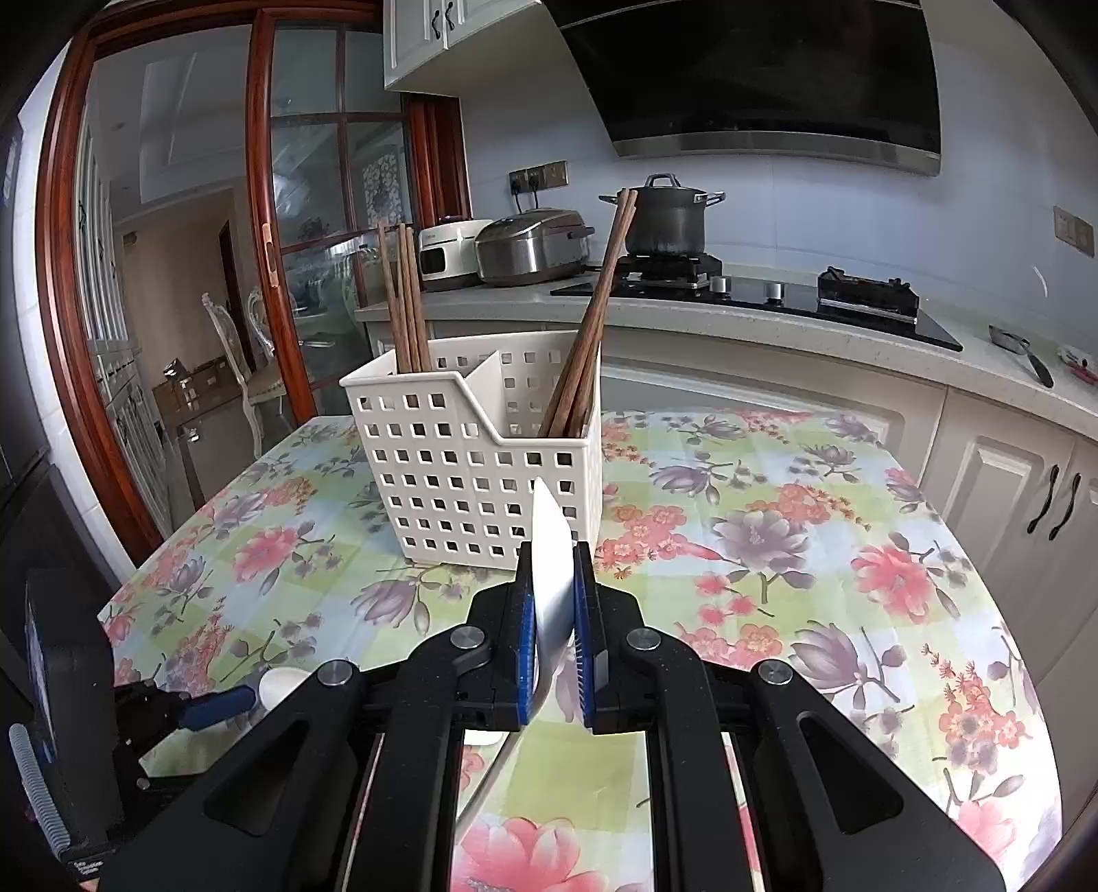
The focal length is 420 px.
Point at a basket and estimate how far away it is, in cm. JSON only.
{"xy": [455, 450], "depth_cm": 23.8}
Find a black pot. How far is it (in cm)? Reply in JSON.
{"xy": [669, 224], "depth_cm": 77.5}
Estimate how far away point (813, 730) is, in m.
0.051
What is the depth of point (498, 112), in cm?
119.7
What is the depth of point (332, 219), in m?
1.192
